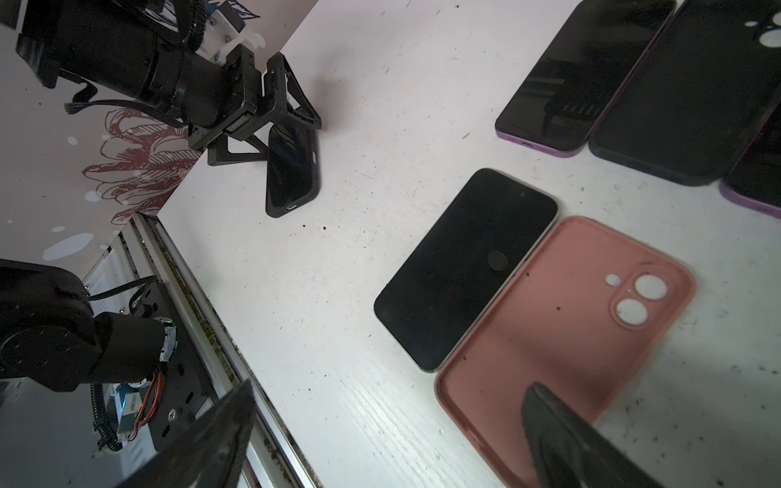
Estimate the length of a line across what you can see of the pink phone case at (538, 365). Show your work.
True size ≈ 15.6 cm
Opposite edges: (472, 444), (641, 244)
Size in the image = √((641 − 472)² + (444 − 244)²) = 262 px
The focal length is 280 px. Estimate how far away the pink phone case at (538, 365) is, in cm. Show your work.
Depth = focal length × true size / size in the image = 280 × 15.6 / 262 = 16.7 cm
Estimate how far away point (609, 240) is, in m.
0.178
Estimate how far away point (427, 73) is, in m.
0.314
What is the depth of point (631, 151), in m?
0.188
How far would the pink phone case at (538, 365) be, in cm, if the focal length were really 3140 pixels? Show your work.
Depth = focal length × true size / size in the image = 3140 × 15.6 / 262 = 187.0 cm
